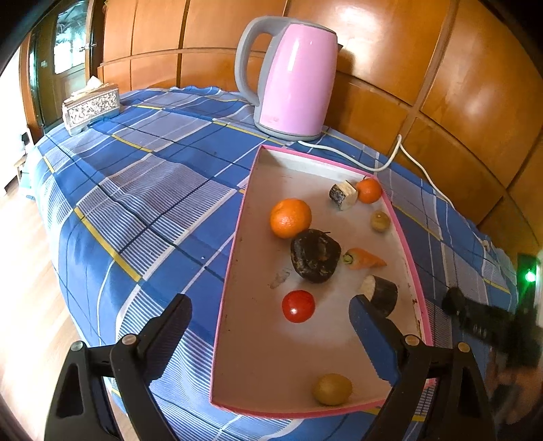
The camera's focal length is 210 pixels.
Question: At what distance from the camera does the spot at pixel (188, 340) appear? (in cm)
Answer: 14 cm

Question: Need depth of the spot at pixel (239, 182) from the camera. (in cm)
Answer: 26 cm

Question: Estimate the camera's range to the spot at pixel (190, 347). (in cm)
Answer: 13 cm

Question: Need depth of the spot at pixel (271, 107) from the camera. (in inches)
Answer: 13 in

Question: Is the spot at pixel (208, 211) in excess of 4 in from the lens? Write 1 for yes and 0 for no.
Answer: 1

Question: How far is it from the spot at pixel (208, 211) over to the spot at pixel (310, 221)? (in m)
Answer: 0.11 m

